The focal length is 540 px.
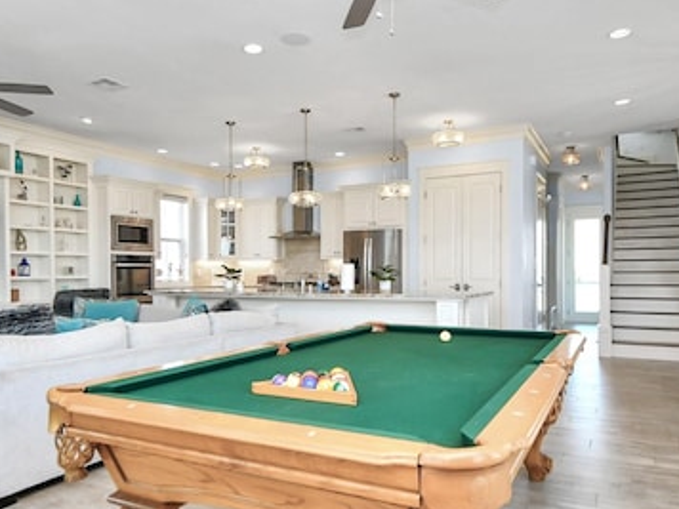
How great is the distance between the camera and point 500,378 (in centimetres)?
195

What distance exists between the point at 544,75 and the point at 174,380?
15.1ft

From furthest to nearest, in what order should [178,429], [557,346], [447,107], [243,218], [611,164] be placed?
1. [243,218]
2. [611,164]
3. [447,107]
4. [557,346]
5. [178,429]

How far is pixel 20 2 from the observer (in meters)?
3.69

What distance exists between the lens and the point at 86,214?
294 inches

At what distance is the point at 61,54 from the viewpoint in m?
4.57

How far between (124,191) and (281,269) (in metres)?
3.01

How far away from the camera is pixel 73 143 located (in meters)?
7.32

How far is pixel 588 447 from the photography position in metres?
3.53

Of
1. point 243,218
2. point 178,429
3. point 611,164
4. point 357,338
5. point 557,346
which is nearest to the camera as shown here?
point 178,429

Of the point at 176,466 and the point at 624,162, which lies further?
the point at 624,162

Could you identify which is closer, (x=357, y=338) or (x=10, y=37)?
(x=357, y=338)

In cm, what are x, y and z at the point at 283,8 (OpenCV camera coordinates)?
(-39, -167, 380)

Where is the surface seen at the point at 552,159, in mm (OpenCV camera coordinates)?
(3587, -1594, 9309)

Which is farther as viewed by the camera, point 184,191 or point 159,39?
point 184,191

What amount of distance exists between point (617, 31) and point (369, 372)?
3617 mm

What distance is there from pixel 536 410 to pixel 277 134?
21.0 feet

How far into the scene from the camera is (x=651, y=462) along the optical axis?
324 cm

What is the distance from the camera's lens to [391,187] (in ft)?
20.0

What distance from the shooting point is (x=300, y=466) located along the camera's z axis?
1162 millimetres

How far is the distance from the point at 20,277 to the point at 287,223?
4178mm

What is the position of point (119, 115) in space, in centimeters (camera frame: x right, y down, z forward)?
(-255, -159, 634)

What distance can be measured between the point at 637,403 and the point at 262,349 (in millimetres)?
3825
